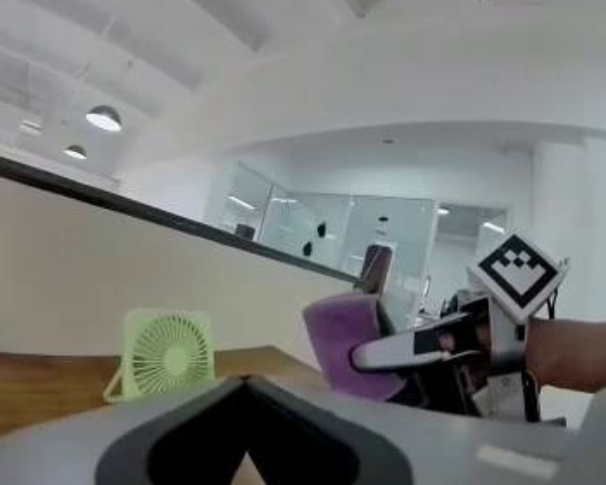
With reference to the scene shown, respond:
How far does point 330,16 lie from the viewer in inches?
97.41

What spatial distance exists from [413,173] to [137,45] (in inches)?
176.58

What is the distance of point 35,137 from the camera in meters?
3.353

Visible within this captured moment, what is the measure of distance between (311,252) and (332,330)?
423.4cm

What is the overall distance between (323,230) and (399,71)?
2.803 metres

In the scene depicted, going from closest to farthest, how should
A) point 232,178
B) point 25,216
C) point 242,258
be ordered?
point 25,216 < point 242,258 < point 232,178

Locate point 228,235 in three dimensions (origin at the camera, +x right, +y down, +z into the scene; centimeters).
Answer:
(-16.8, -1.7, 57.6)

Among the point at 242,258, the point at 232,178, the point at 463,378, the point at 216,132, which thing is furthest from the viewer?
the point at 232,178

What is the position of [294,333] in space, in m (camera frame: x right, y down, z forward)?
(-0.023, 0.306, 0.846)

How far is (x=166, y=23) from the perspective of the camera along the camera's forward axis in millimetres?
2526

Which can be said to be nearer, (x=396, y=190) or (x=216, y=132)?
(x=216, y=132)

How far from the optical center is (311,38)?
2.630 m

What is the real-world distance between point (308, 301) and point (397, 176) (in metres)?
3.525

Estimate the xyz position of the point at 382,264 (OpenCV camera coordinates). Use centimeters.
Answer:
(55.2, 15.2, 181.6)

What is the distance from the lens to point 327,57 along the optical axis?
244.2cm

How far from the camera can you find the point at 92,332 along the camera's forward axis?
0.325 m

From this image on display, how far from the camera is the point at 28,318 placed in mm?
240

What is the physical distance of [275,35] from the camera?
2.911 m

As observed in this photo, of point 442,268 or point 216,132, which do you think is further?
point 442,268

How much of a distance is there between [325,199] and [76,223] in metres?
4.403

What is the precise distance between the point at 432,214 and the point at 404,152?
3.114 feet

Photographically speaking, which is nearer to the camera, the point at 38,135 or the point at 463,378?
the point at 463,378

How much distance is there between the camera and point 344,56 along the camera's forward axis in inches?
91.49
